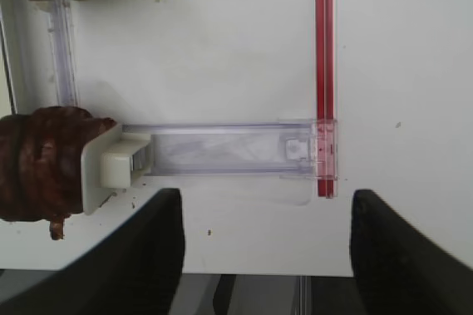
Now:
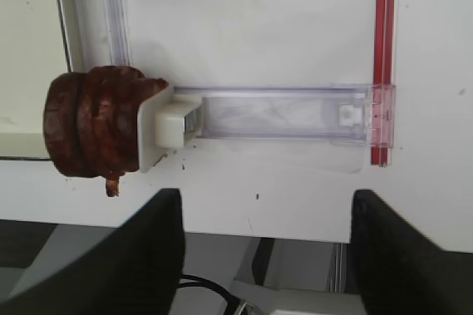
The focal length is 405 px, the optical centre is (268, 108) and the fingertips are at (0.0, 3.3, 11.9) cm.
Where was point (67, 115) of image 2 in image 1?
[7, 159]
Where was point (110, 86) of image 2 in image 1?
[54, 128]
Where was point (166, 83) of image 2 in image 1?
[114, 122]
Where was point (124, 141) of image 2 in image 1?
[67, 183]
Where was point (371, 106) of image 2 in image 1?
[316, 140]
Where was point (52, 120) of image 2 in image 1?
out of view
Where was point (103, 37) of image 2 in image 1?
[50, 77]
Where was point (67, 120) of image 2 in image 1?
[8, 164]
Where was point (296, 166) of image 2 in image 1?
[247, 201]
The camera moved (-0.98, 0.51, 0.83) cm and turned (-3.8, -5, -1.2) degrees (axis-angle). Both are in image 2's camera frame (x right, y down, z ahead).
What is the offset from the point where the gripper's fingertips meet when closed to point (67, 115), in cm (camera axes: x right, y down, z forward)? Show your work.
Match in image 1: (7, 159)
Lens distortion: small, but the point shifts too little to triangulate reliably
Estimated depth ≈ 20.6 cm
Right of the camera = (x - centre x) * depth / focal length = (67 - 268) * 20.6 / 405 = -10.2 cm
Down from the camera = (y - centre y) * depth / focal length = (115 - 108) * 20.6 / 405 = 0.4 cm
Offset = (right, down, depth) - fingertips = (-10.2, 0.4, 20.6) - (0.0, 3.3, 11.9) = (-10.2, -2.9, 8.7) cm
Between the fingers? no
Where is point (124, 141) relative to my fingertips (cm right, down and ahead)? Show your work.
Match in image 1: (67, 183)
Lens distortion: small, but the point shifts too little to triangulate reliably
Estimated depth ≈ 20.8 cm
Right of the camera = (x - centre x) * depth / focal length = (124 - 268) * 20.8 / 405 = -7.4 cm
Down from the camera = (y - centre y) * depth / focal length = (141 - 108) * 20.8 / 405 = 1.7 cm
Offset = (right, down, depth) - fingertips = (-7.4, 1.7, 20.8) - (0.0, 3.3, 11.9) = (-7.4, -1.6, 8.9) cm
Between the fingers? no
